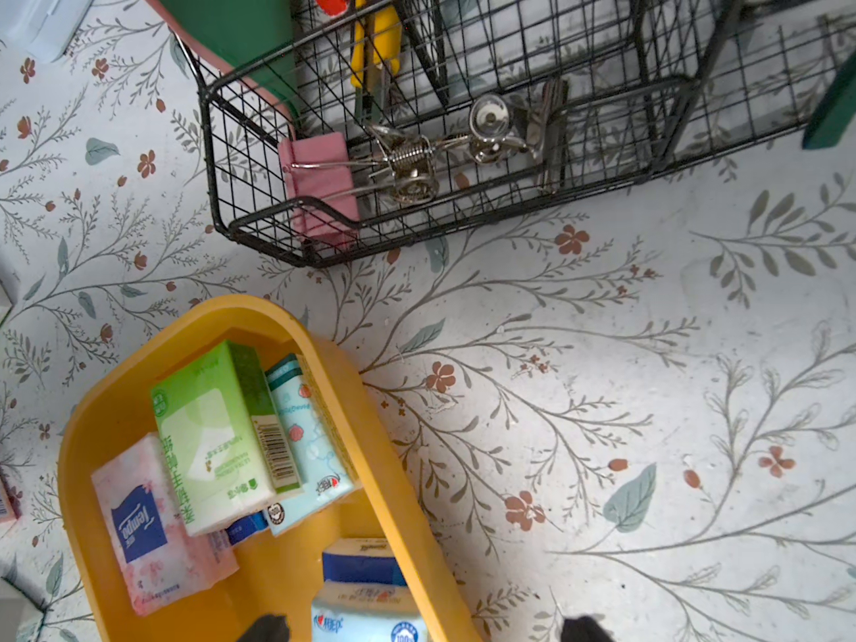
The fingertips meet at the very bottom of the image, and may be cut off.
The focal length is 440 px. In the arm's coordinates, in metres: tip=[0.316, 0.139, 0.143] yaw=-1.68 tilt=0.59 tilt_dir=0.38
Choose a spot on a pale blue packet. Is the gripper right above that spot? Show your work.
Pale blue packet: pixel (371, 639)
Spot straight below the gripper: (512, 506)
Error right in the picture ≈ -0.050 m
Error up in the picture ≈ -0.044 m
Picture right, in the arm's axes = (cos(yaw), sin(yaw)) = (cos(-1.68), sin(-1.68)) = (-0.109, -0.994)
Picture up, in the arm's axes = (-sin(yaw), cos(yaw)) = (0.994, -0.109)
Move = error right · picture right + error up · picture up = -0.050 · (-0.109, -0.994) + (-0.044) · (0.994, -0.109) = (-0.038, 0.054) m
Target = tip + move = (0.316, 0.139) + (-0.038, 0.054) = (0.278, 0.193) m
Length of the move = √((-0.038)² + 0.054²) = 0.066 m
Lined up (within 0.02 m)? 0.066 ≥ 0.02, so no
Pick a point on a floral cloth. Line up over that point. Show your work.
Floral cloth: pixel (722, 387)
Spot straight below the gripper: (512, 506)
Error right in the picture ≈ 0.095 m
Error up in the picture ≈ 0.057 m
Picture right, in the arm's axes = (cos(yaw), sin(yaw)) = (cos(-1.68), sin(-1.68)) = (-0.109, -0.994)
Picture up, in the arm's axes = (-sin(yaw), cos(yaw)) = (0.994, -0.109)
Move = error right · picture right + error up · picture up = 0.095 · (-0.109, -0.994) + 0.057 · (0.994, -0.109) = (0.046, -0.101) m
Target = tip + move = (0.316, 0.139) + (0.046, -0.101) = (0.362, 0.038) m
Length of the move = √(0.046² + (-0.101)²) = 0.111 m
Lined up before moving (within 0.02 m)? 0.111 ≥ 0.02, so no
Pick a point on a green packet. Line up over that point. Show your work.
Green packet: pixel (226, 448)
Spot straight below the gripper: (512, 506)
Error right in the picture ≈ -0.123 m
Error up in the picture ≈ 0.028 m
Picture right, in the arm's axes = (cos(yaw), sin(yaw)) = (cos(-1.68), sin(-1.68)) = (-0.109, -0.994)
Picture up, in the arm's axes = (-sin(yaw), cos(yaw)) = (0.994, -0.109)
Move = error right · picture right + error up · picture up = -0.123 · (-0.109, -0.994) + 0.028 · (0.994, -0.109) = (0.041, 0.119) m
Target = tip + move = (0.316, 0.139) + (0.041, 0.119) = (0.357, 0.258) m
Length of the move = √(0.041² + 0.119²) = 0.126 m
Lined up before moving (within 0.02 m)? 0.126 ≥ 0.02, so no
